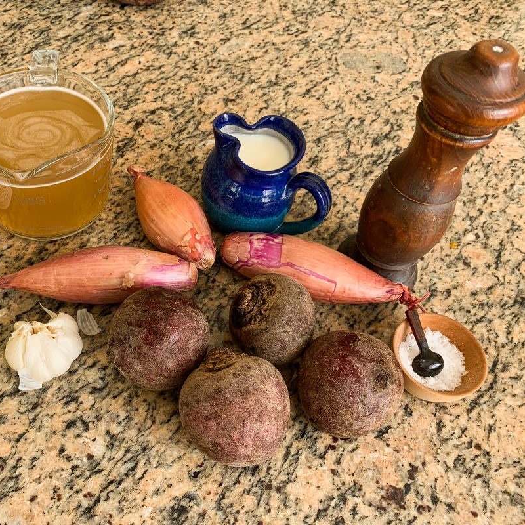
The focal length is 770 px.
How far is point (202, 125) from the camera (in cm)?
65.9
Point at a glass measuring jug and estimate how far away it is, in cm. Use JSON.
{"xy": [37, 147], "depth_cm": 53.6}
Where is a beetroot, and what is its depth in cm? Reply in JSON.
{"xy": [235, 408], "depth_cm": 44.1}
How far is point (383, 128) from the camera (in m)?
0.667
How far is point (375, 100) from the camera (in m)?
0.691
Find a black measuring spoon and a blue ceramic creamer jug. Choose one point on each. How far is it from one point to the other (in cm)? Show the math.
Black measuring spoon: at (424, 354), depth ≈ 49.9 cm
Blue ceramic creamer jug: at (260, 184), depth ≈ 52.0 cm
Offset in the image plane ≈ 15.2 cm
Depth offset = 52.0 - 49.9 = 2.1 cm
Straight-line distance = √(offset in the image plane² + depth offset²) = √(15.2² + 2.1²) = 15.3 cm
